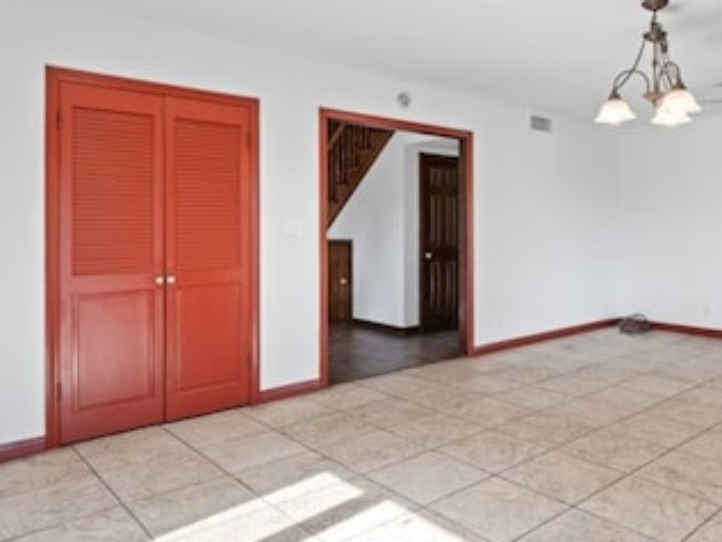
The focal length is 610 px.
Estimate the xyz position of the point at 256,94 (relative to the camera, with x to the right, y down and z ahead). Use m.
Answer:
(-0.67, -1.24, 4.43)

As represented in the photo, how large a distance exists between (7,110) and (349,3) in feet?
6.31

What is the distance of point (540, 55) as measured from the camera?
424 centimetres

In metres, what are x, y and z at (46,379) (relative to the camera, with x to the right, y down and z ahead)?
(-1.70, 0.60, 3.85)

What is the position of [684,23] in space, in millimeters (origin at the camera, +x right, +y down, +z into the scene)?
(1985, -1519, 3365)

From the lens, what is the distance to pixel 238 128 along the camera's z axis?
4374 mm

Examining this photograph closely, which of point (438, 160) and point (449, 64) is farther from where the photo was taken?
point (438, 160)

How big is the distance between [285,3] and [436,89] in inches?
83.2

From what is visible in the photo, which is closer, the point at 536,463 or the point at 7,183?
the point at 536,463

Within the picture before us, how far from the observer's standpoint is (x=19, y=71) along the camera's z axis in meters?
3.71

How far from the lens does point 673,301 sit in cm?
663

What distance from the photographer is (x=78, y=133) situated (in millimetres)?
3871

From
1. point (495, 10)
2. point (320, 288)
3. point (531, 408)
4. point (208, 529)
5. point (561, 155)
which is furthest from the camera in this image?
point (561, 155)

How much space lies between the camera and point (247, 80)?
4387 mm

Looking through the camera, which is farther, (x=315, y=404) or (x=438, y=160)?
(x=438, y=160)

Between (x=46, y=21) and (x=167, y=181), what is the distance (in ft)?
3.42

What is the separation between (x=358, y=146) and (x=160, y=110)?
152 inches

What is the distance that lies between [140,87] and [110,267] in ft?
3.64

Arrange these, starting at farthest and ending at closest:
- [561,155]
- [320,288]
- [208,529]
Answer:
[561,155] → [320,288] → [208,529]

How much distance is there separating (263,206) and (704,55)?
11.0ft

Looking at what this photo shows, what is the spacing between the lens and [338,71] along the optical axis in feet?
15.6

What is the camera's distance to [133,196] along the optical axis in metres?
4.05

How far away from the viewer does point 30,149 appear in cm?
376
